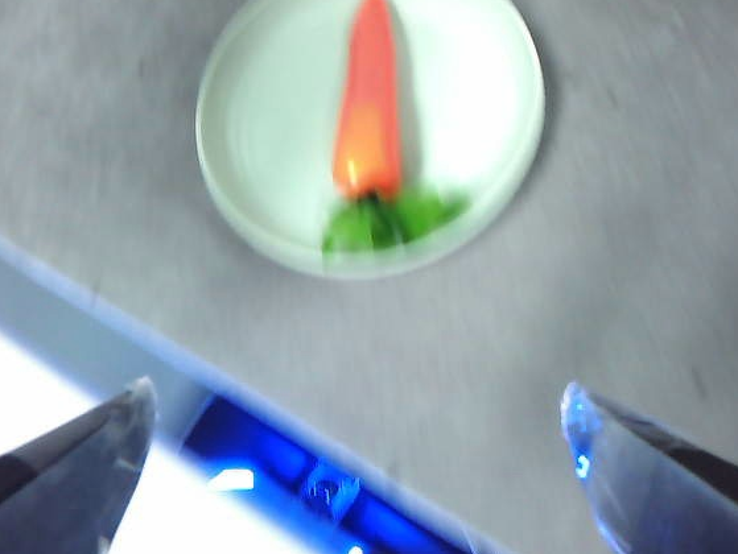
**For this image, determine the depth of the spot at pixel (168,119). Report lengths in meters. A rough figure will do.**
0.39 meters

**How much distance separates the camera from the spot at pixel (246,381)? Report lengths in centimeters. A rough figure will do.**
34 centimeters

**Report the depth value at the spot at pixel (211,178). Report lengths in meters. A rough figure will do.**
0.35 meters

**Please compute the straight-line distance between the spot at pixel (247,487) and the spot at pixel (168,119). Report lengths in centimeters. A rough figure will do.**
34 centimeters

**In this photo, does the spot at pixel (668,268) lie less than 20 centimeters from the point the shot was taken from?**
no

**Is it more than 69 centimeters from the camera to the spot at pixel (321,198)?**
no

